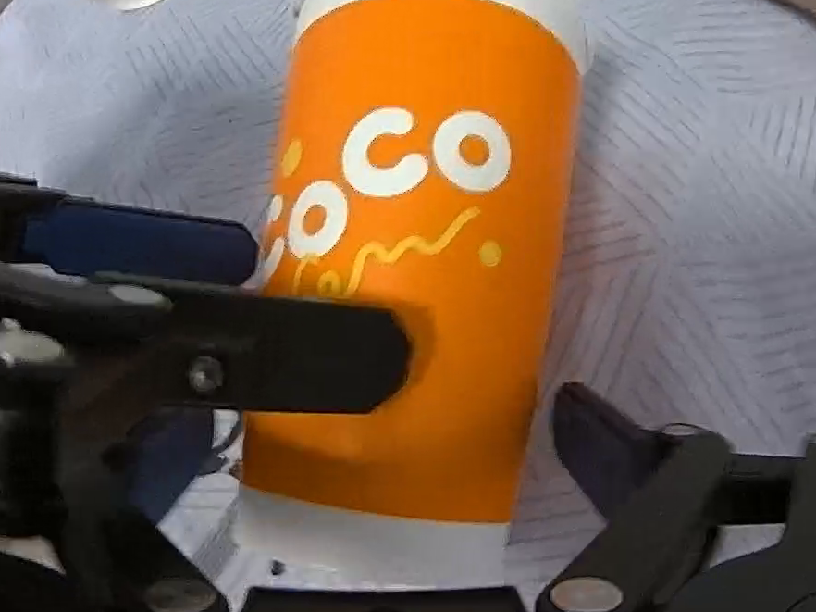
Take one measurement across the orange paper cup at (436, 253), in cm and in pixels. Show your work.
Physical size ≈ 6.2 cm
Edges: (266, 231), (556, 269)
Size in pixels = √((556 − 266)² + (269 − 231)²) = 292 px
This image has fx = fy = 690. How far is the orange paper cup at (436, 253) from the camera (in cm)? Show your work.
Depth = focal length × physical size ÷ size in pixels = 690 × 6.2 ÷ 292 = 14.7 cm
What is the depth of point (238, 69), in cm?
26.3
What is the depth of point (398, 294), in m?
0.126
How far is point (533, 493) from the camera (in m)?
0.164
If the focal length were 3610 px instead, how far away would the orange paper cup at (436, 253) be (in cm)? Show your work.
Depth = focal length × physical size ÷ size in pixels = 3610 × 6.2 ÷ 292 = 76.7 cm
